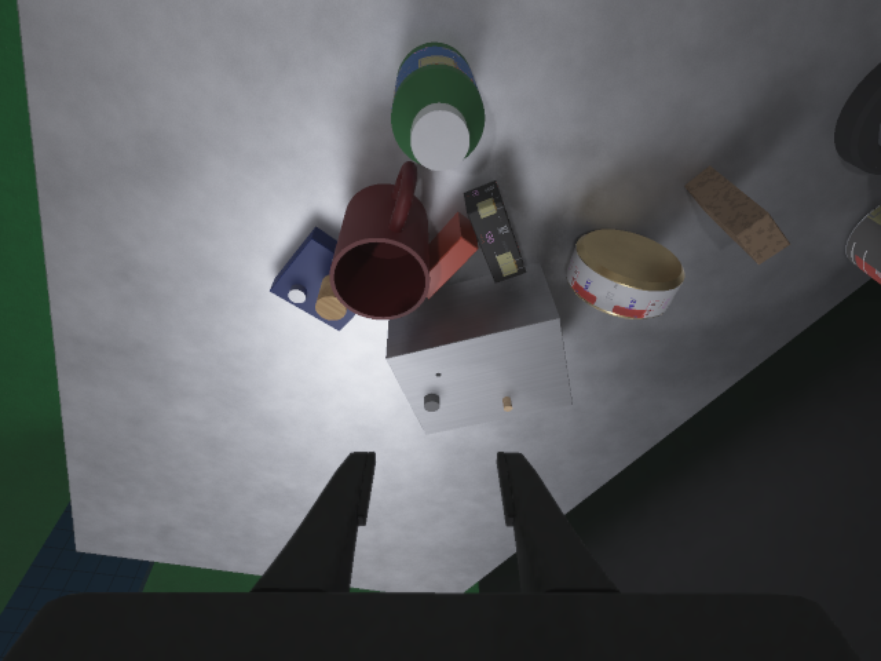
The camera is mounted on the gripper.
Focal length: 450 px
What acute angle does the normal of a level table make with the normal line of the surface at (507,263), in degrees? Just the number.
0
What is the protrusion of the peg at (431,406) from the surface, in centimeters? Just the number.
0.9
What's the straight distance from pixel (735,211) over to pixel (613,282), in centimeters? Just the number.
9.4
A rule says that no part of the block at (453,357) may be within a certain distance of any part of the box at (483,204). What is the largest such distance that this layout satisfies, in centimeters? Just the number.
1.5
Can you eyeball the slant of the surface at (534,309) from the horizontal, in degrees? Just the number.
90
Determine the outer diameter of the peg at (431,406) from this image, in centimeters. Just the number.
1.4
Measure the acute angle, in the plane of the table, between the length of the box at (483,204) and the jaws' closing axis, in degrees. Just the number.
67
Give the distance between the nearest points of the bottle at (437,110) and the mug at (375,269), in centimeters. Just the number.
1.3
